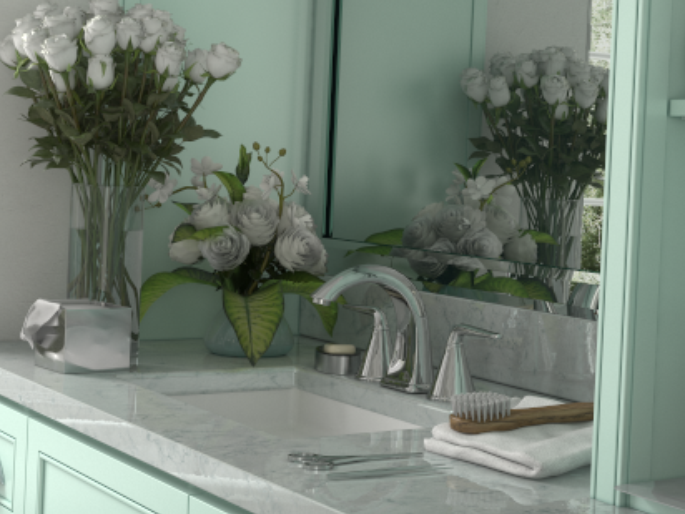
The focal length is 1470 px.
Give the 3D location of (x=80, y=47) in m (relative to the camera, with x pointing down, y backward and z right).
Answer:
(-0.38, -2.68, -0.47)

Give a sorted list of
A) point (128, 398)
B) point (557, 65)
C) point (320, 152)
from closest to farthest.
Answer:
point (128, 398) → point (557, 65) → point (320, 152)

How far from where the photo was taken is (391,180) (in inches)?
111

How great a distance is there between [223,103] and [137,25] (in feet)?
1.45

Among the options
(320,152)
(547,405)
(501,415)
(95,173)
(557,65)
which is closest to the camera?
(501,415)

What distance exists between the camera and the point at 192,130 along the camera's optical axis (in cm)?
265

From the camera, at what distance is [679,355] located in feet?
5.41

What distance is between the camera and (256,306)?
263 cm

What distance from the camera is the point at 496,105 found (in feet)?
8.34

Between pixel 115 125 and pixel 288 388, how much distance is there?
56 cm

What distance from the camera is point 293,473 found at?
5.75ft

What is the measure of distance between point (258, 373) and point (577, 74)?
0.77 meters

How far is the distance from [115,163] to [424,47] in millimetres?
610

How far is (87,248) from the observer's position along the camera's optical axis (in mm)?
2647

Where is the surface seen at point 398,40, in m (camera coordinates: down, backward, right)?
(-0.41, -2.81, 0.11)

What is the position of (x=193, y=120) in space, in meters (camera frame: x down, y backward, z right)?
(-0.25, -2.69, -0.27)

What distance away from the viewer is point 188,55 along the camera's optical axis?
110 inches

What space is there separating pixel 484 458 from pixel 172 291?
1271 millimetres

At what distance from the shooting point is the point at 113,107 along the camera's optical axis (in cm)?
282

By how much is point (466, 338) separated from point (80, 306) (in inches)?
26.1

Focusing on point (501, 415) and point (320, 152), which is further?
point (320, 152)

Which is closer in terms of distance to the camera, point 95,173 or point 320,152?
point 95,173
